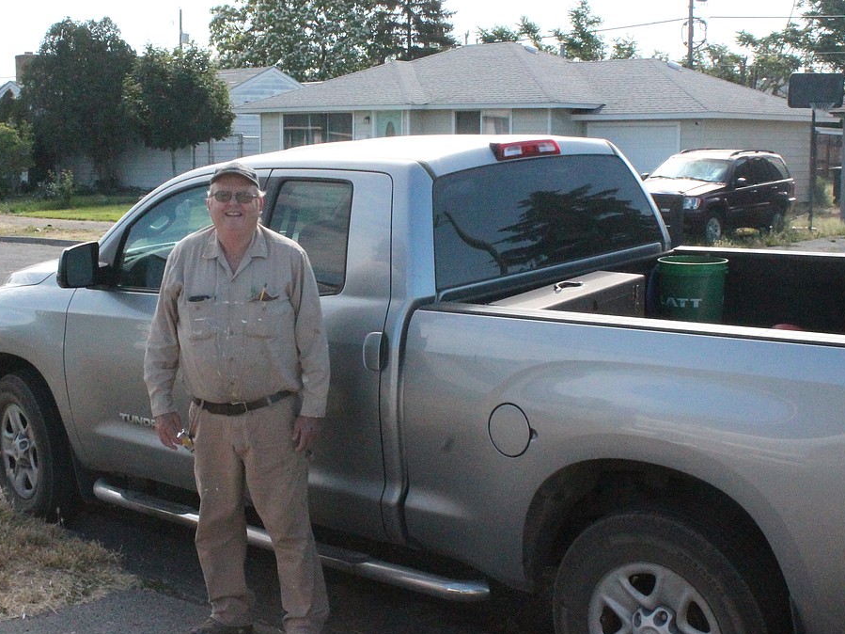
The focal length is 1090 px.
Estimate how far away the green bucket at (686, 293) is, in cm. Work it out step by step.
Edges: (654, 286), (724, 286)
True size ≈ 30.9 cm
Size in the image = 724 - 654 = 70 px
Distance from the camera = focal length × true size / size in the image = 1090 × 30.9 / 70 = 481.2 cm
